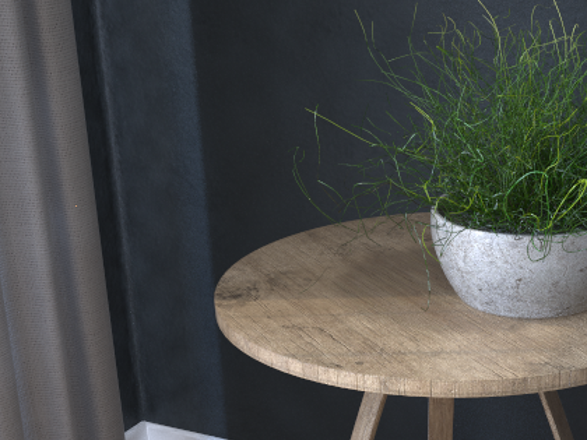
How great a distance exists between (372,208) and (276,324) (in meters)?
0.62

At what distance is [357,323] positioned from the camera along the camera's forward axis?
55.4 inches

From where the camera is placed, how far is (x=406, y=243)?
1.67 meters

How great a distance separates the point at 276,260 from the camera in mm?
1634

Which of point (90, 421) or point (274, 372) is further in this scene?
point (274, 372)

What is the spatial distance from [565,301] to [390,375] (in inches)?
9.4

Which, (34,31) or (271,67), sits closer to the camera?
(34,31)

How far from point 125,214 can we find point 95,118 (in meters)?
0.18

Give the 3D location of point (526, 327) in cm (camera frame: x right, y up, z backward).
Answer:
(26, -12, -137)

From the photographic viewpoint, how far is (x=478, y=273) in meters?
1.37

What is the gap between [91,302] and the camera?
1888mm

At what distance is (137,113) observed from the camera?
2189 mm

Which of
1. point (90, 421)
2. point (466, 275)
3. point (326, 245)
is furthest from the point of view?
point (90, 421)

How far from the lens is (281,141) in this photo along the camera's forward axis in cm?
205

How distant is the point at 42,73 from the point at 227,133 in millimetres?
403

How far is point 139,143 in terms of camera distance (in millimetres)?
2205

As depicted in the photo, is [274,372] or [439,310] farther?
[274,372]

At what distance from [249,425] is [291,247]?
0.68 metres

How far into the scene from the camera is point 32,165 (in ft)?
5.68

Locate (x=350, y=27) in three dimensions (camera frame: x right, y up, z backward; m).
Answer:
(0.09, 0.29, -1.93)

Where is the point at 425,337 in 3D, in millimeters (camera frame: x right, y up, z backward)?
(145, -129, -1356)

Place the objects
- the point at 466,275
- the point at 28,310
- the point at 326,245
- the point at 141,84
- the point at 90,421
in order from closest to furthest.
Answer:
the point at 466,275, the point at 326,245, the point at 28,310, the point at 90,421, the point at 141,84

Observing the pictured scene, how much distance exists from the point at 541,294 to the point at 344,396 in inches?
32.5
